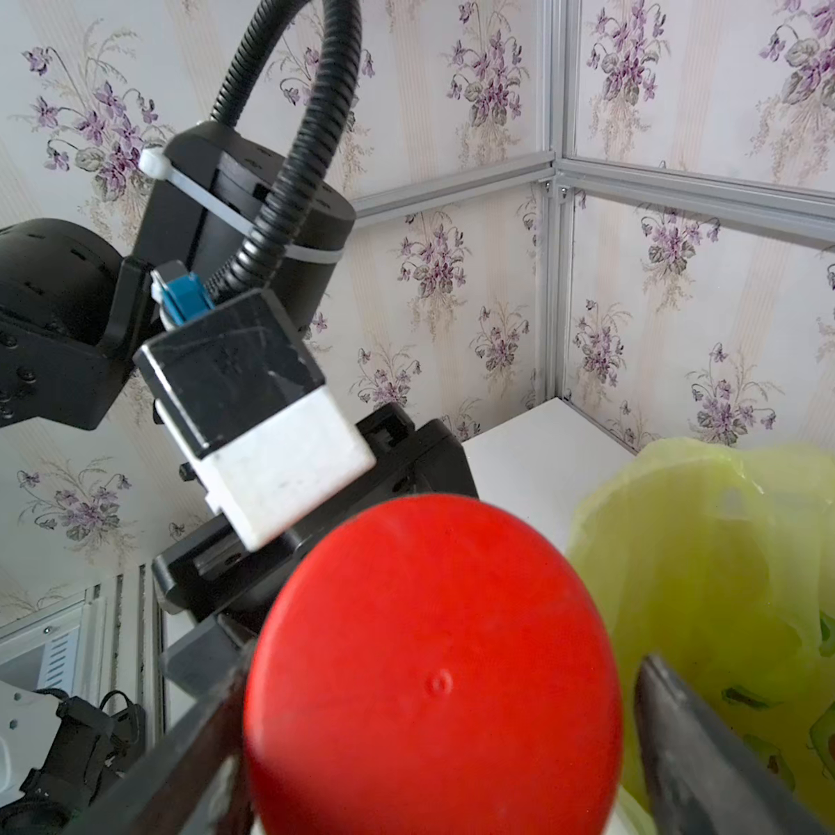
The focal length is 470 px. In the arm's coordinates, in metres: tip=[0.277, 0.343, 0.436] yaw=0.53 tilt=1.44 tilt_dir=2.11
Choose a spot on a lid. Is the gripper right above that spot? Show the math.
Lid: at (431, 678)
Where the gripper would land: (449, 682)
Gap right in the picture ≈ 0.000 m
Gap up in the picture ≈ -0.010 m
Picture right, in the arm's axes = (cos(yaw), sin(yaw)) = (cos(0.53), sin(0.53)) = (0.863, 0.506)
Picture up, in the arm's axes = (-sin(yaw), cos(yaw)) = (-0.506, 0.863)
Move = gap right × picture right + gap up × picture up = 0.000 × (0.863, 0.506) + (-0.010) × (-0.506, 0.863) = (0.005, -0.009) m
Goal = tip + move = (0.277, 0.343) + (0.005, -0.009) = (0.282, 0.334) m
Distance to move = √(0.005² + (-0.009)²) = 0.010 m
Lined up (within 0.02 m)? 0.010 < 0.02, so yes
